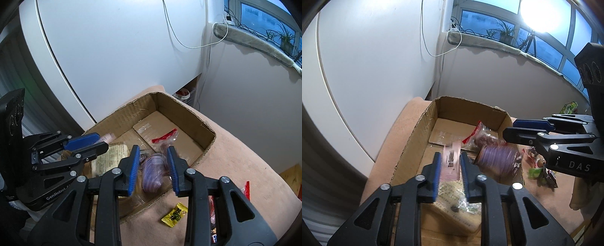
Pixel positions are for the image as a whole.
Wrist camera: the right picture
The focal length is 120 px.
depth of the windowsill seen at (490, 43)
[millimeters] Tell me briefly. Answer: Somewhere near 497 mm.
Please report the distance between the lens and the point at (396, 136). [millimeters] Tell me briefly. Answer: 245 mm or so.
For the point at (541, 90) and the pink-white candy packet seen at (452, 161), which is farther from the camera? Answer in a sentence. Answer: It would be the point at (541, 90).
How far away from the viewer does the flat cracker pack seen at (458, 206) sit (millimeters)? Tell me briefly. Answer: Roughly 123 mm from the viewpoint.
